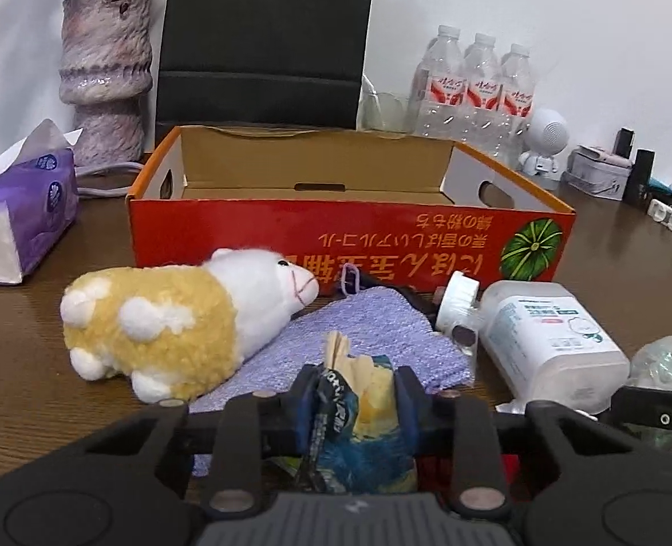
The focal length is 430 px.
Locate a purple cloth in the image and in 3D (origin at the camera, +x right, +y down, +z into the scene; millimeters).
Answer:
(373, 333), at (19, 31, 221)

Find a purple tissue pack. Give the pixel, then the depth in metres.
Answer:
[1,224], 0.231 metres

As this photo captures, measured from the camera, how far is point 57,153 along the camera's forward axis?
0.305 m

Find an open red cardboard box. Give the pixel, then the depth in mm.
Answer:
(350, 241), 270 mm

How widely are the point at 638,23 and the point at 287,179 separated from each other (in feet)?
2.457

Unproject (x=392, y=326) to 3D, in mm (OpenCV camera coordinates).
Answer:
(30, 28, 226)

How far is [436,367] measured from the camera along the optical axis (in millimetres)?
201

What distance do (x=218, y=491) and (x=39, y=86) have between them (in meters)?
0.715

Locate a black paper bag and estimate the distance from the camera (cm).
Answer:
[270,30], 44.9 cm

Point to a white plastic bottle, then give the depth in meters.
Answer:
(545, 344), 0.197 meters

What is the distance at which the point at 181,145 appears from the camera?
42.0cm

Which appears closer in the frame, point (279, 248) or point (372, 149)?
point (279, 248)

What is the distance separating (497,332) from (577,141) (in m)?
0.652

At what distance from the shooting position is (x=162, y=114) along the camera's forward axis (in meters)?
0.469

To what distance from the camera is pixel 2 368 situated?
189 millimetres

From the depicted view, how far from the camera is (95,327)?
0.175m

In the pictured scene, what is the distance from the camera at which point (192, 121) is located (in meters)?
0.482

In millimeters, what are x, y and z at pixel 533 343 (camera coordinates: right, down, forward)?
(101, 36, 202)

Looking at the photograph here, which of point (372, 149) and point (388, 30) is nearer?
point (372, 149)

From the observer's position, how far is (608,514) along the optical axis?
0.156 feet

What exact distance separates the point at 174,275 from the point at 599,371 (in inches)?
8.32
